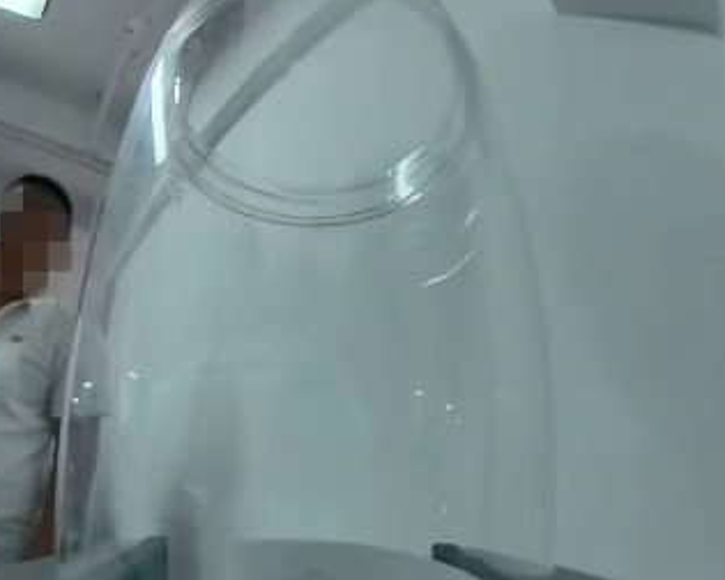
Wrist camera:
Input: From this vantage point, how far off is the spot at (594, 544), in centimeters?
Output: Depth: 23.7 cm.
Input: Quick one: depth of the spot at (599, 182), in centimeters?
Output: Around 36.3 cm.
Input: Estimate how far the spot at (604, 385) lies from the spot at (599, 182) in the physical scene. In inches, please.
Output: roughly 8.6 in
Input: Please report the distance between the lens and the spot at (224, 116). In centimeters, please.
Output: Looks like 110.7 cm.
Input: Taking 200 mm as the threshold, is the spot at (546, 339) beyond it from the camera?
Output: yes
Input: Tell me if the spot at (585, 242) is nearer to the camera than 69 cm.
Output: yes
